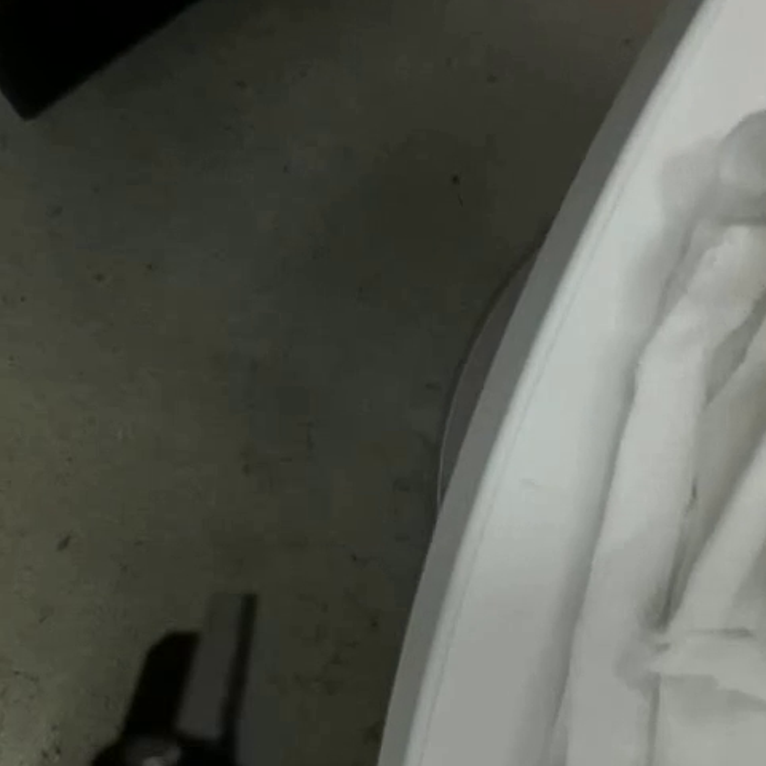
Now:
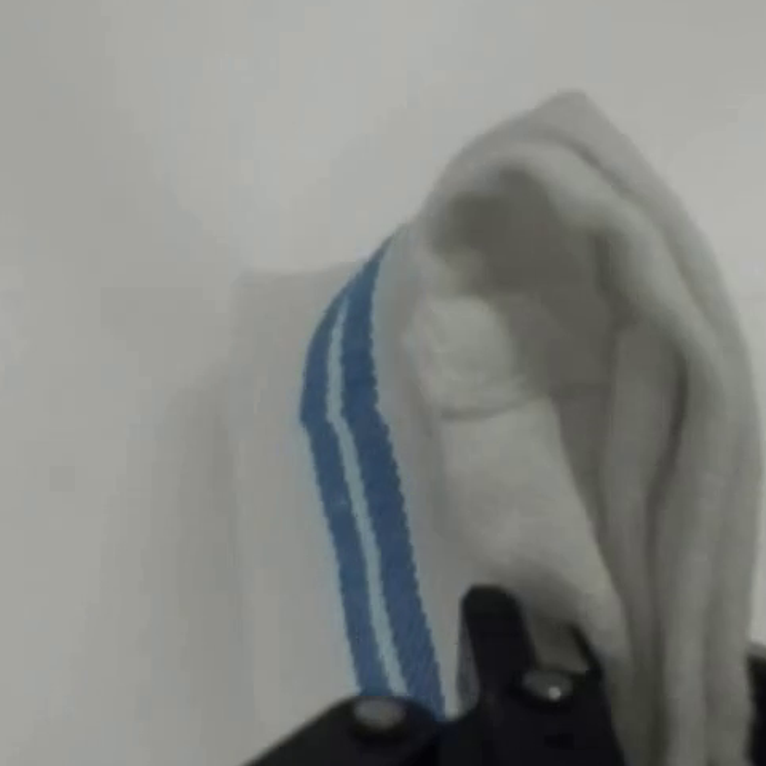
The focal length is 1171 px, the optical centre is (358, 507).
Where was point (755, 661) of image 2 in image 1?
on the gripper
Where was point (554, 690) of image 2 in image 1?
on the gripper
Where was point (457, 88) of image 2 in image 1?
out of view
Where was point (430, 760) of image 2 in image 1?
on the gripper
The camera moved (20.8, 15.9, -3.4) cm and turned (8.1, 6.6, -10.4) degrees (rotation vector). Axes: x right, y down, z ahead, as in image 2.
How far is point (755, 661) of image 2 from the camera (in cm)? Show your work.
Match in image 1: it moves with the camera, so can't triangulate
Estimated depth: about 13.6 cm
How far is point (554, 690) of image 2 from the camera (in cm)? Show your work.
Match in image 1: it moves with the camera, so can't triangulate
Estimated depth: about 12.8 cm
